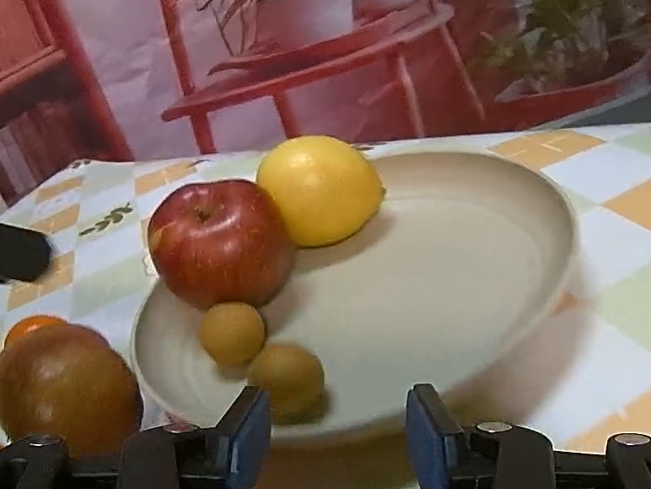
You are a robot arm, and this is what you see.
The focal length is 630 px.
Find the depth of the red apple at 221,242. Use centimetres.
26.7 cm
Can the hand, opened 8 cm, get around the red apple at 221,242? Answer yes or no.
Yes
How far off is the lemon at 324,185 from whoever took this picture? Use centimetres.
30.7 cm
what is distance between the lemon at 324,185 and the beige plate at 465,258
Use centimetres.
7.7 cm
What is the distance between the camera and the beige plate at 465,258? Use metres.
0.283 m
